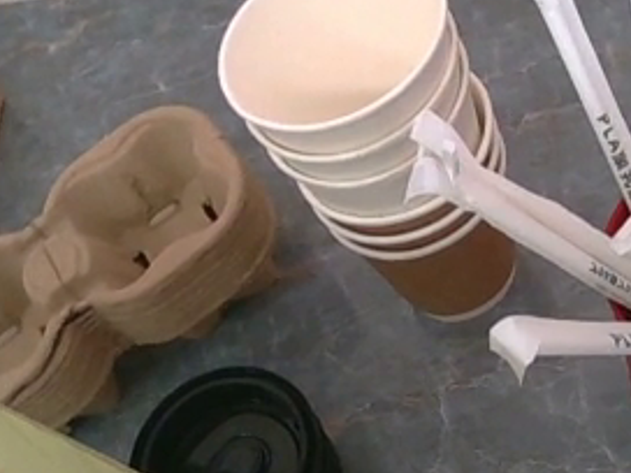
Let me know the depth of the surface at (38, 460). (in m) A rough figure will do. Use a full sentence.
The z-distance from the camera to the surface at (38, 460) is 0.21 metres.

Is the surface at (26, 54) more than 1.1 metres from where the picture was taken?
no

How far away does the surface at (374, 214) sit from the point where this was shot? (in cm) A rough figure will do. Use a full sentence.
Measured from the camera, the surface at (374, 214) is 37 centimetres away.

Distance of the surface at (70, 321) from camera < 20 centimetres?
no

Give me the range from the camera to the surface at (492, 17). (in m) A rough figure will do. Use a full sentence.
Measured from the camera, the surface at (492, 17) is 0.57 metres away.

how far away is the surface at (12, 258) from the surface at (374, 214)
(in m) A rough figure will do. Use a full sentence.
The 3D distance between the surface at (374, 214) and the surface at (12, 258) comes to 0.22 metres.

